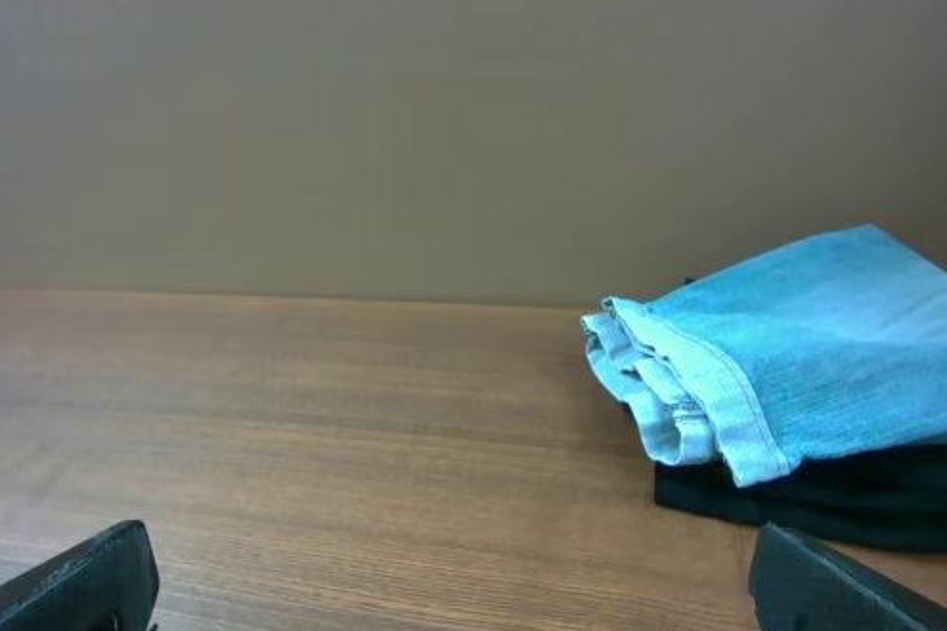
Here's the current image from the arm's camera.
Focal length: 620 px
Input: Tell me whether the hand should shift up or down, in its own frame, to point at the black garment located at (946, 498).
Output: down
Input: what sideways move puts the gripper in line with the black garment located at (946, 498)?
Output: right: 25.8 cm
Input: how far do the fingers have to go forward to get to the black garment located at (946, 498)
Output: 19.4 cm
